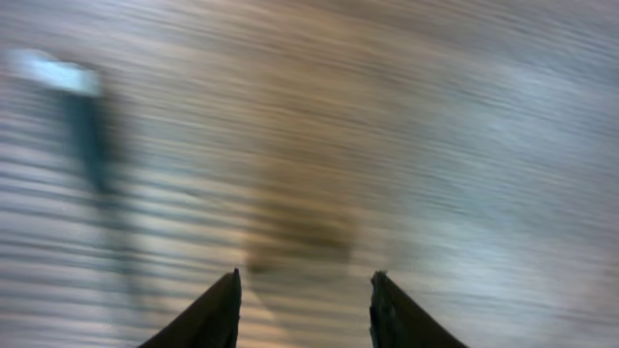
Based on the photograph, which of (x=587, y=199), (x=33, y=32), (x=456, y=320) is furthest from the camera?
(x=456, y=320)

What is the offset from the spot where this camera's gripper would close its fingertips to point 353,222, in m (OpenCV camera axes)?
(0.015, -0.019, 0.003)

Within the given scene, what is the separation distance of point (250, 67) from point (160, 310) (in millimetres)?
92

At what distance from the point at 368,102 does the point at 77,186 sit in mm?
85

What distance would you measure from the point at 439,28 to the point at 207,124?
0.063 m

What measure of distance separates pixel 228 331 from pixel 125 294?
51 millimetres

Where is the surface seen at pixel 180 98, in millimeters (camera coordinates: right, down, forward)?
(-32, -19, 80)

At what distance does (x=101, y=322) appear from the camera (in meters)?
0.114

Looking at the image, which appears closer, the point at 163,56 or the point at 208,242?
the point at 163,56

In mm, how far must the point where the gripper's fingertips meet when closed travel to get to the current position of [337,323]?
34

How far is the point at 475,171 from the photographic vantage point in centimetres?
9.1

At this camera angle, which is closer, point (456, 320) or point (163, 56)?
point (163, 56)

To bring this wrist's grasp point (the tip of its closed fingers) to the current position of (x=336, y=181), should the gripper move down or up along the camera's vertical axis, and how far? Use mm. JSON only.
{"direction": "up", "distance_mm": 32}

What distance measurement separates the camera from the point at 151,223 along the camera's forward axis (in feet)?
0.316

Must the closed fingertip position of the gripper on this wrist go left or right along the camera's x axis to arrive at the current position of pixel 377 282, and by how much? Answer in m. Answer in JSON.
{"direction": "right", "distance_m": 0.020}

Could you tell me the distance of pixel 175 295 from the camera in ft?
0.358

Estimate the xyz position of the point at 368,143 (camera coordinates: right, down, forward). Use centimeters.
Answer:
(1.7, -0.8, 8.7)

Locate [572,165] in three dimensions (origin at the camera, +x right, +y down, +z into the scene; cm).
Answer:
(7.8, -0.2, 9.2)

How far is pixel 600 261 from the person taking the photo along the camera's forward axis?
0.108 m

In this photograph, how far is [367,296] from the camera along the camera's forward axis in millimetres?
112

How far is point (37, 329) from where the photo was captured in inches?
4.53

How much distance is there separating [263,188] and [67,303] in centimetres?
8.5

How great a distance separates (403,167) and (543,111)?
40 millimetres

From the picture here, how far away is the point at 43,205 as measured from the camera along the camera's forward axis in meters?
0.092

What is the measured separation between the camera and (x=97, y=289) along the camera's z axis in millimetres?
107

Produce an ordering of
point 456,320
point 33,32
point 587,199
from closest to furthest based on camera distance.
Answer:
point 33,32, point 587,199, point 456,320

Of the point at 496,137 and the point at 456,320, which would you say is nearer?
the point at 496,137
